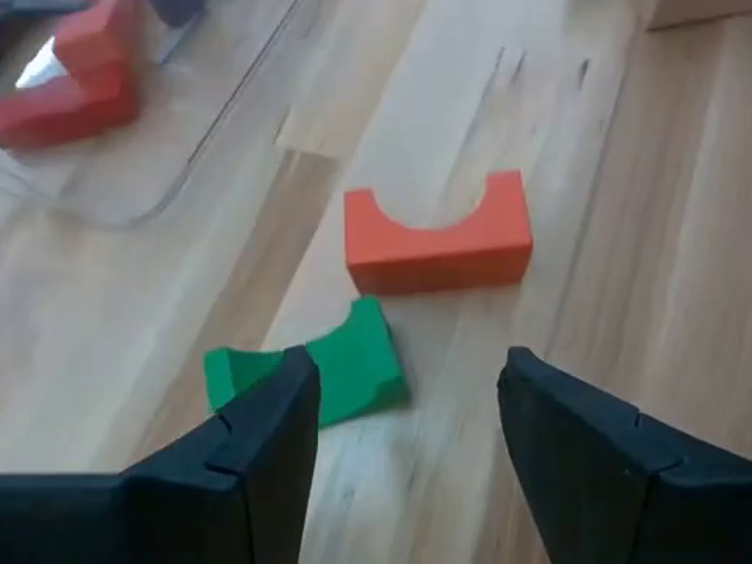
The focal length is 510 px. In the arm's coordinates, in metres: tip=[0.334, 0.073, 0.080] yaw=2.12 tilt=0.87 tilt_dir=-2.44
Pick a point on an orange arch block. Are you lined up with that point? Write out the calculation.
Orange arch block: at (469, 256)
Going straight down, the gripper lands at: (428, 444)
Error right in the image: about 0.018 m
Error up in the image: about 0.052 m
Image right, in the arm's axes = (cos(yaw), sin(yaw)) = (cos(2.12), sin(2.12)) = (-0.522, 0.853)
Image up, in the arm's axes = (-sin(yaw), cos(yaw)) = (-0.853, -0.522)
Move = error right * image right + error up * image up = 0.018 * (-0.522, 0.853) + 0.052 * (-0.853, -0.522) = (-0.054, -0.012) m
Goal = tip + move = (0.334, 0.073) + (-0.054, -0.012) = (0.280, 0.061) m
Length of the move = sqrt((-0.054)^2 + (-0.012)^2) = 0.055 m
Lined up (within 0.02 m)? 0.055 >= 0.02, so no
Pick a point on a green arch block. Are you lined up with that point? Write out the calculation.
Green arch block: at (364, 386)
Going straight down, the gripper lands at: (428, 444)
Error right in the image: about -0.019 m
Error up in the image: about 0.016 m
Image right, in the arm's axes = (cos(yaw), sin(yaw)) = (cos(2.12), sin(2.12)) = (-0.522, 0.853)
Image up, in the arm's axes = (-sin(yaw), cos(yaw)) = (-0.853, -0.522)
Move = error right * image right + error up * image up = -0.019 * (-0.522, 0.853) + 0.016 * (-0.853, -0.522) = (-0.004, -0.025) m
Goal = tip + move = (0.334, 0.073) + (-0.004, -0.025) = (0.330, 0.048) m
Length of the move = sqrt((-0.004)^2 + (-0.025)^2) = 0.025 m
Lined up (within 0.02 m)? 0.025 >= 0.02, so no
